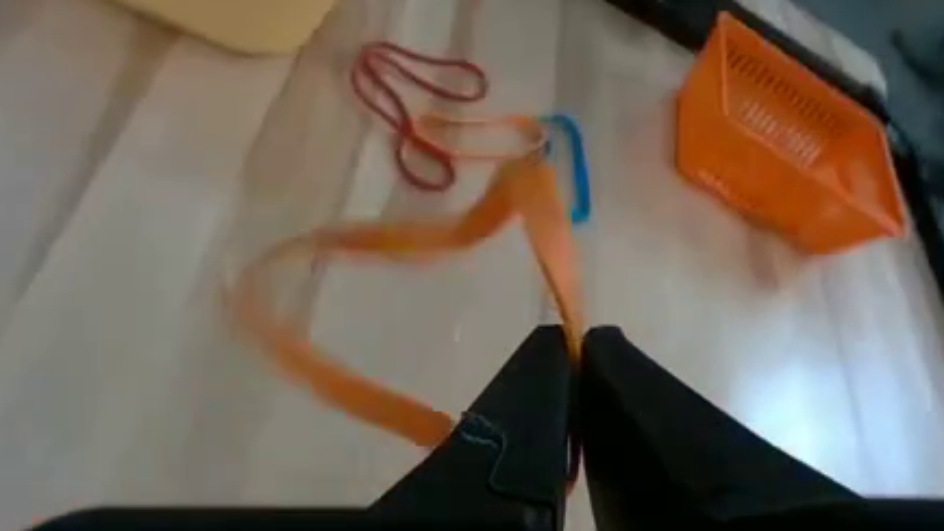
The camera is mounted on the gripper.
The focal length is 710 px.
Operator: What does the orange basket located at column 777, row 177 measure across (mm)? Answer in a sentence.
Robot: The estimated width of the orange basket located at column 777, row 177 is 162 mm.
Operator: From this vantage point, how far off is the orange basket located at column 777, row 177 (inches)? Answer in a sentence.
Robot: The orange basket located at column 777, row 177 lies at roughly 16.4 in from the camera.
